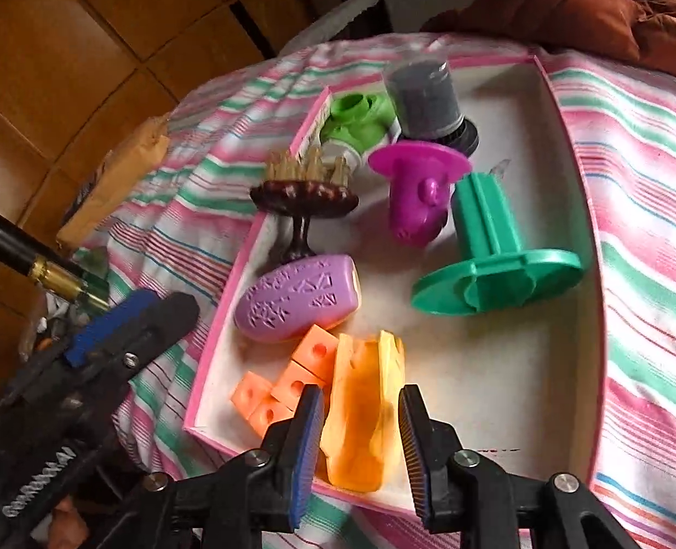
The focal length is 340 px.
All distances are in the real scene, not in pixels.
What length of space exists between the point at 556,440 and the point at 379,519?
0.278ft

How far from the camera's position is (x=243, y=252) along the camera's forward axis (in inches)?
8.00

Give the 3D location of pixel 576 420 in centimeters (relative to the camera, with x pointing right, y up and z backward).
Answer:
(9.6, -5.7, -10.1)

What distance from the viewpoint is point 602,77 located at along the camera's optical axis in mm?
183

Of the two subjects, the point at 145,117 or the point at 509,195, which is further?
the point at 145,117

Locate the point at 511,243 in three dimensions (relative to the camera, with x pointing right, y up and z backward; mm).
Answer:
(68, 14, -121)

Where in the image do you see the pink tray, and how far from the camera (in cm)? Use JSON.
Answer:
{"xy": [583, 229], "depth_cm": 12.2}

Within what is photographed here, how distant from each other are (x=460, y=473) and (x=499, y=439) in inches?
2.52

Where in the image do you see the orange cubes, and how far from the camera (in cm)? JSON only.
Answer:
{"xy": [290, 381], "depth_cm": 14.8}

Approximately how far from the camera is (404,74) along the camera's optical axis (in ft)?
0.568

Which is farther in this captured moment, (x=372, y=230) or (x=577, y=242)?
(x=372, y=230)

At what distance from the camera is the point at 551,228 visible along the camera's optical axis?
150 mm

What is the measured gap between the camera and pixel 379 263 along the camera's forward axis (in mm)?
187

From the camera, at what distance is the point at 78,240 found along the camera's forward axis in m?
0.522

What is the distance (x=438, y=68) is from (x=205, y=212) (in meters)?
0.260

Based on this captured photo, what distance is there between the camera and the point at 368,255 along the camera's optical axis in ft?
0.635

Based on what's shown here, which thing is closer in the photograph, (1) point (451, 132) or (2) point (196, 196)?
(1) point (451, 132)

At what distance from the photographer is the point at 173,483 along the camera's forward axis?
0.066m

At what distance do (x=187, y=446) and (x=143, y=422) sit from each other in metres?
0.061
